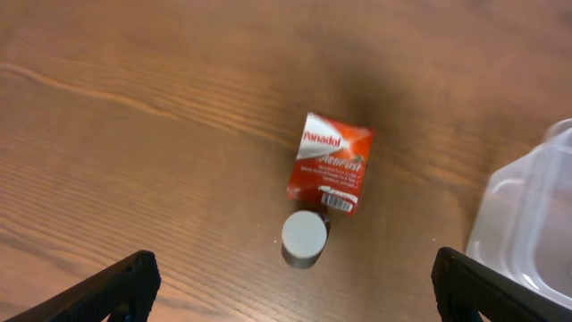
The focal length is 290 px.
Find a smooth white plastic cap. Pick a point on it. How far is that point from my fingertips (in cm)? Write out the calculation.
Where the fingertips would meet: at (286, 264), depth ≈ 9.5 cm
Smooth white plastic cap: at (305, 233), depth ≈ 19.0 cm
Forward = object depth - fingertip depth = 19.0 - 9.5 = 9.5 cm
Right of the fingertips ≈ 1.1 cm
Down from the fingertips ≈ 1.3 cm
Distance = sqrt(forward^2 + right^2 + down^2) = sqrt(9.5^2 + 1.1^2 + 1.3^2) = 9.7 cm
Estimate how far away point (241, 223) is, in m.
0.308
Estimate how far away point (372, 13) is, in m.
0.371
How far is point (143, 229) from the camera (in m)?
0.316
